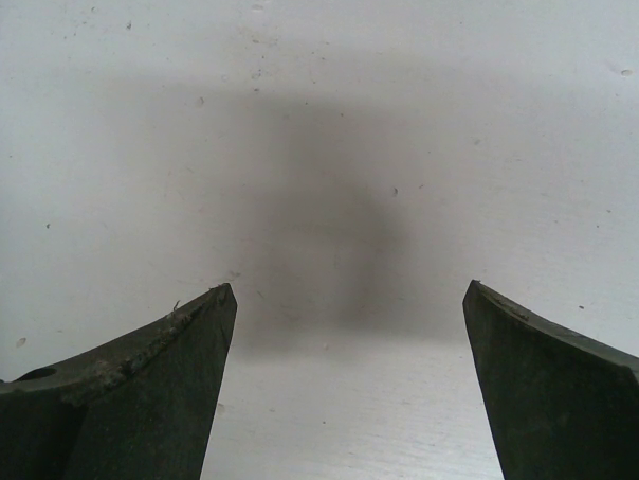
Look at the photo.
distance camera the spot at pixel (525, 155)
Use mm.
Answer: Approximately 192 millimetres
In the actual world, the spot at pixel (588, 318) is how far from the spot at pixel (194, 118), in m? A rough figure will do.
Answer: Approximately 0.20 metres
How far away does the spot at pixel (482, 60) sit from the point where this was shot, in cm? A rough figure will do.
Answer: Approximately 20 centimetres
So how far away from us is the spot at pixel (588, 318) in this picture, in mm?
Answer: Approximately 185 millimetres
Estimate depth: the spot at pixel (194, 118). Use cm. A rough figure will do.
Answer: Approximately 19 centimetres
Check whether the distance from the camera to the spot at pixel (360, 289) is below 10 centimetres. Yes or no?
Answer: No
